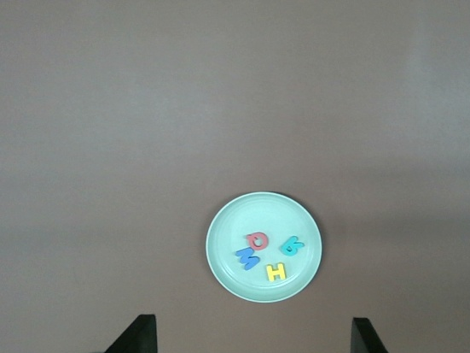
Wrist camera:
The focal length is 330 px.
What advance is still needed to bring the fingertips level with the mint green plate @ (271, 214) (centimeters)? Number only. Answer: 41.8
Is the arm lined up on the mint green plate @ (271, 214), give or take 3 cm? Answer: yes
